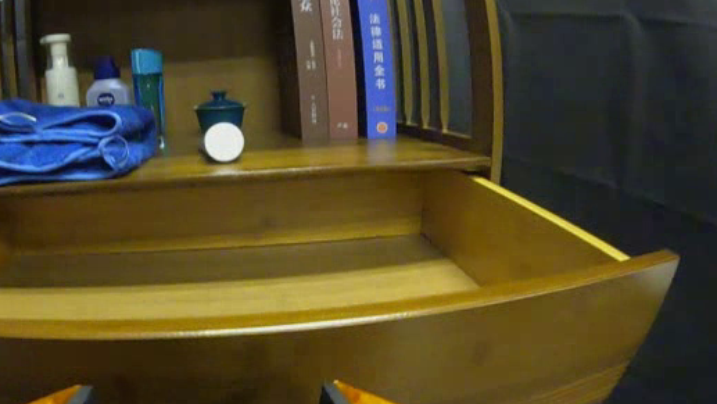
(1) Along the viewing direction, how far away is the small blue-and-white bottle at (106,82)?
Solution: Around 19.6 inches
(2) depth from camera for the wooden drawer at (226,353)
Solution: Around 5.6 inches
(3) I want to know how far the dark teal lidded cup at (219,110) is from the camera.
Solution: Around 21.3 inches
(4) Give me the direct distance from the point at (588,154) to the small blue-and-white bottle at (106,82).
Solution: Around 34.6 inches
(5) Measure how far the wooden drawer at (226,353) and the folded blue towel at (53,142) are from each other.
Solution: Around 11.4 inches
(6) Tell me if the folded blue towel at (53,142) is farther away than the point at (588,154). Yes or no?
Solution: No
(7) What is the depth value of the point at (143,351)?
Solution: Around 5.3 inches
